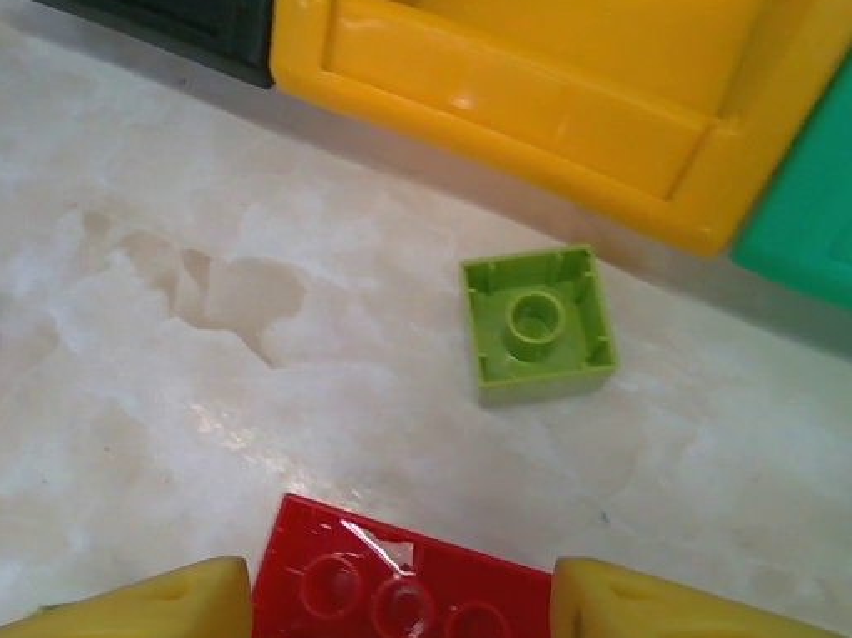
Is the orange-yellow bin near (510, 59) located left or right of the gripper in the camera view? Right.
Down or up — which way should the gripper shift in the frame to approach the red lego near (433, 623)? Down.
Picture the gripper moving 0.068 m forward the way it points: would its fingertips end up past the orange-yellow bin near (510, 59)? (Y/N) N.
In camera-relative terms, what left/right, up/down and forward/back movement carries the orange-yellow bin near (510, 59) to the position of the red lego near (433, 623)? Left by 0.018 m, down by 0.122 m, back by 0.012 m.
